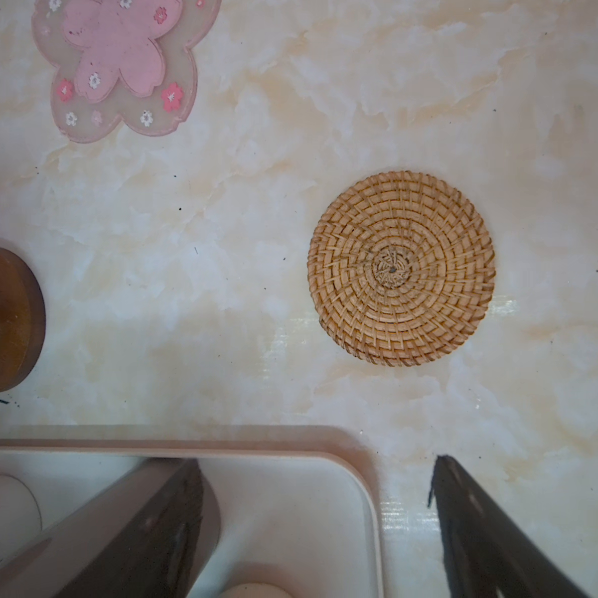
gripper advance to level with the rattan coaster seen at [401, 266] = 4.7 in
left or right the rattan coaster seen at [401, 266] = right
